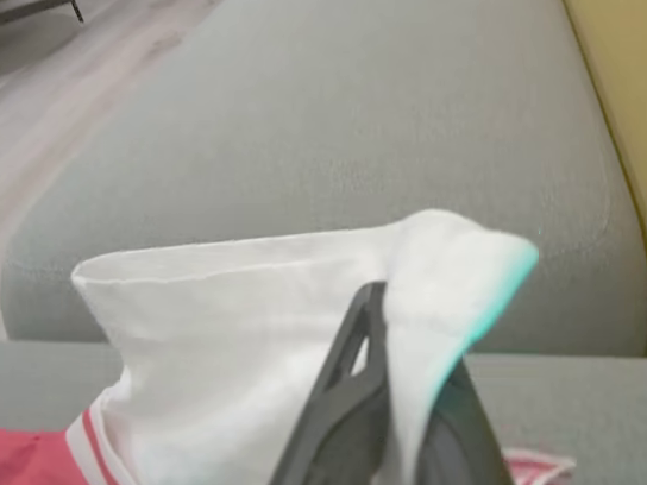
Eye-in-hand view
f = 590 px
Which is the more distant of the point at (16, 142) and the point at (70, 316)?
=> The point at (16, 142)
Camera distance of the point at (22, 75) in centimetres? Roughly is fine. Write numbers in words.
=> One hundred ninety-six centimetres
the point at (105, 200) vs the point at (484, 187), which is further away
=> The point at (105, 200)
